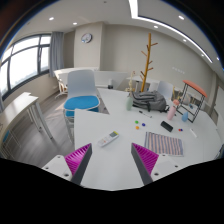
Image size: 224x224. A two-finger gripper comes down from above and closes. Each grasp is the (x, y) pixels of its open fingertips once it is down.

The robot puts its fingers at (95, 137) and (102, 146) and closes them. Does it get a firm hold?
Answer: No

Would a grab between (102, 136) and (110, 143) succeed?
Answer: Yes

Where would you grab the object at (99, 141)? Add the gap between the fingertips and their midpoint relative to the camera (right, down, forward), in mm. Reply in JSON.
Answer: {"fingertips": [[105, 134], [109, 144]], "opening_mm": 90, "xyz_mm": [-34, 182, 561]}

